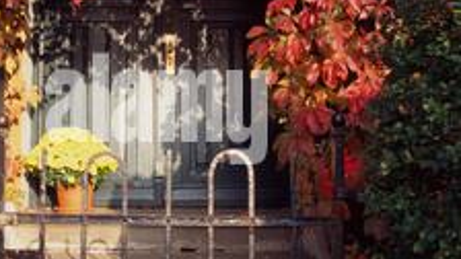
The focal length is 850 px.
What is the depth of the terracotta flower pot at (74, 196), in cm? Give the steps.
Opposite edges: (55, 198), (94, 198)
True size ≈ 28.5 cm
Size in the image = 94 - 55 = 39 px
Distance = focal length * true size / size in the image = 850 * 28.5 / 39 = 621.2 cm
